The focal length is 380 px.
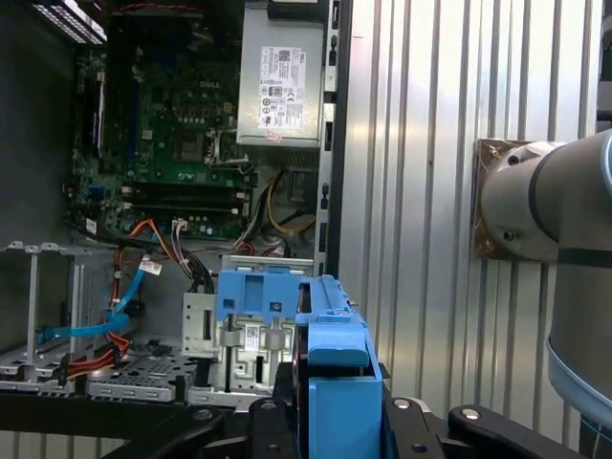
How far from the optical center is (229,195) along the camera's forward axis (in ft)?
1.61

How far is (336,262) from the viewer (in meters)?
0.34

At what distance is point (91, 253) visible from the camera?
40.1 centimetres

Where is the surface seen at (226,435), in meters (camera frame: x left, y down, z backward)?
(0.022, 0.057, -0.106)

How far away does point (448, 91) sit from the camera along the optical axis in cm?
51.0

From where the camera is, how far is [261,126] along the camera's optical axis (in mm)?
356

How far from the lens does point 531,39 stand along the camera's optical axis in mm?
507

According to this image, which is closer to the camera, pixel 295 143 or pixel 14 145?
pixel 295 143

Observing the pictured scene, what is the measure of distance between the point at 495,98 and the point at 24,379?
0.64m

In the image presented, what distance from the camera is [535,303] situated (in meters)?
0.51

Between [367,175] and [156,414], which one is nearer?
[156,414]

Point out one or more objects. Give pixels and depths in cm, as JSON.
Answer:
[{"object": "blue caddy", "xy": [253, 292], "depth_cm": 34.8}, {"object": "disk", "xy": [339, 374], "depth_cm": 12.0}]

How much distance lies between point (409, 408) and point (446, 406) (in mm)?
472

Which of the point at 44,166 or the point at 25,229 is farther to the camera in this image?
the point at 44,166

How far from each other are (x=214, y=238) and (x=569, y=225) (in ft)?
1.30

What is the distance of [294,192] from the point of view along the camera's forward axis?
19.91 inches

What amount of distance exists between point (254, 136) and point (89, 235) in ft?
0.80

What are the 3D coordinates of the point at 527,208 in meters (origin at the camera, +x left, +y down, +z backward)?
(-0.247, -0.028, -0.416)
